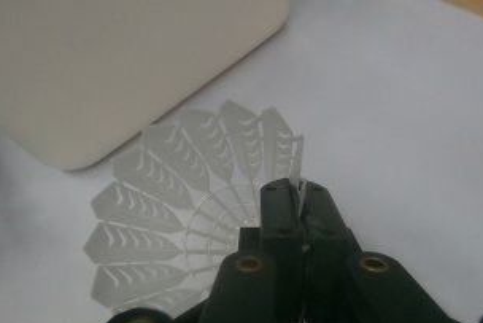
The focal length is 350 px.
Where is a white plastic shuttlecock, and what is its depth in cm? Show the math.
Location: (177, 204)
Opposite edges: (101, 302), (252, 111)
Size in the image = √((252 - 101)² + (302 - 111)²) = 243 px
True size ≈ 10.4 cm
Depth = focal length × true size / size in the image = 350 × 10.4 / 243 = 15.0 cm
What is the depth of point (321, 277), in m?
0.078
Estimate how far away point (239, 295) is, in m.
0.063
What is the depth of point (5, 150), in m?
0.271
